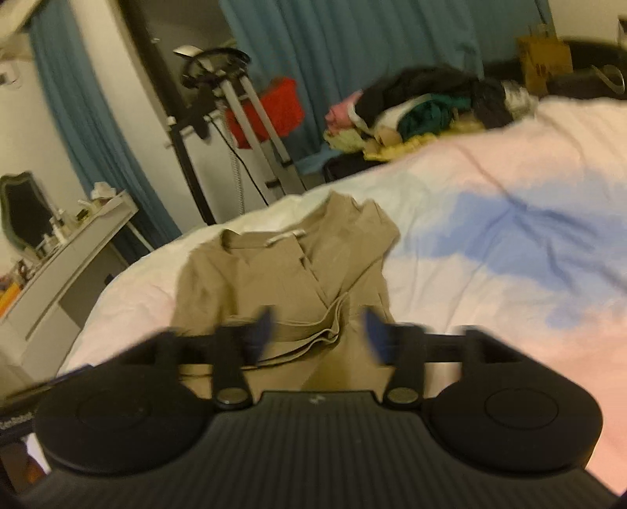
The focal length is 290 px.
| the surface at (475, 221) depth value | 0.29 meters |
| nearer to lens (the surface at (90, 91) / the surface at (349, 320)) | The surface at (349, 320) |
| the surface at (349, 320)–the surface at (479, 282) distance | 0.12 meters |
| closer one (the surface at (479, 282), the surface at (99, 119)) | The surface at (479, 282) |
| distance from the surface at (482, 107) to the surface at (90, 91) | 1.98 meters |
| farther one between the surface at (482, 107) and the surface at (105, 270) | The surface at (105, 270) |
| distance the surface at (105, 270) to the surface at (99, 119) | 0.94 meters |
